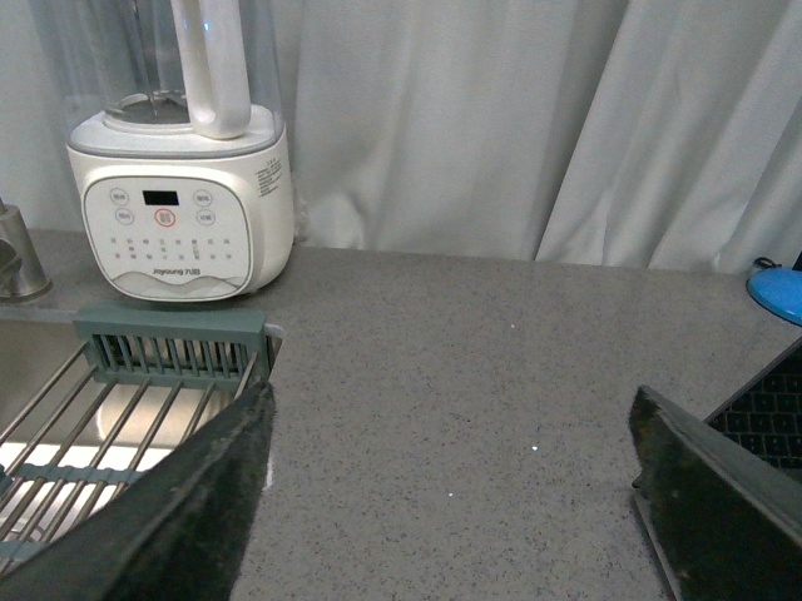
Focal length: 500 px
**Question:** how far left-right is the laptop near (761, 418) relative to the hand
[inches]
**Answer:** right 7.2 inches

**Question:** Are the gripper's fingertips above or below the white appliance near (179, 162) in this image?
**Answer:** below

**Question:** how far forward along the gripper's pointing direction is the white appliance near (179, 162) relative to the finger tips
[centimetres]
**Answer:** 36.9 centimetres

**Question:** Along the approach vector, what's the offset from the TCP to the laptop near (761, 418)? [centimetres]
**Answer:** 12.0 centimetres

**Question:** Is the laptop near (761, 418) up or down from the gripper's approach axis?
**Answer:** down

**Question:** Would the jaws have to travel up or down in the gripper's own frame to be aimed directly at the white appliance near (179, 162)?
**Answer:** down

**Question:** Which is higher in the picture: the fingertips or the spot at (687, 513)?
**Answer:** the fingertips

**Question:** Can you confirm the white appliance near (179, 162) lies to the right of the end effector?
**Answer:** no

